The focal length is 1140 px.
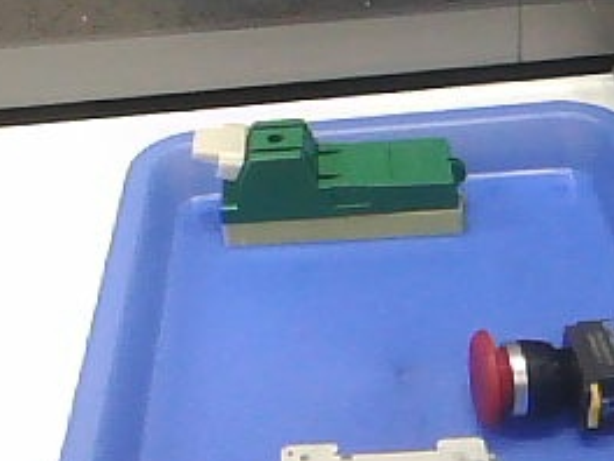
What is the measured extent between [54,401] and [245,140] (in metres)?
0.153

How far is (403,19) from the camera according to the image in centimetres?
65.5

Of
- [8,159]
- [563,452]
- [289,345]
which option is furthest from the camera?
[8,159]

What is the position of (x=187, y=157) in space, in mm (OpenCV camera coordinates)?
(-62, -38, 590)

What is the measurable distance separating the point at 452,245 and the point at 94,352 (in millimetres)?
180

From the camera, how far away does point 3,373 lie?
1.679 ft

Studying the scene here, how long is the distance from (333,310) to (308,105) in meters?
0.177

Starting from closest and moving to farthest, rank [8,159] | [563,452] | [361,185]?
[563,452] → [361,185] → [8,159]

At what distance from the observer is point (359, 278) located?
54.0 cm

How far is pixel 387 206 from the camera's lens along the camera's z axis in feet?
1.809

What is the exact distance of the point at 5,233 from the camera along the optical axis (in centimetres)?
59.6

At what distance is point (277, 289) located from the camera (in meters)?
0.539

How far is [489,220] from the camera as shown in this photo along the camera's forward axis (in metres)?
0.566

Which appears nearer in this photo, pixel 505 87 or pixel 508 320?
pixel 508 320

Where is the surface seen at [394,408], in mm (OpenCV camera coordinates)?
(35, 71, 473)

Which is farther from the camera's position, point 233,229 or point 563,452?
point 233,229

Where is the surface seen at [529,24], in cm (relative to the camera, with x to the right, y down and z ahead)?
(12.8, -11.8, 65.9)

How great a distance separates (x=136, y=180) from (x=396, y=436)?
196 mm

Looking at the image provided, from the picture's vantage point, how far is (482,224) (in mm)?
563

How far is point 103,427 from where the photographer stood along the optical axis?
0.444 metres

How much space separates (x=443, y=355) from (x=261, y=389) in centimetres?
7.8

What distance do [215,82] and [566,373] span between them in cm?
31.4

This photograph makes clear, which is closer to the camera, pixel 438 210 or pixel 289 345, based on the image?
pixel 289 345
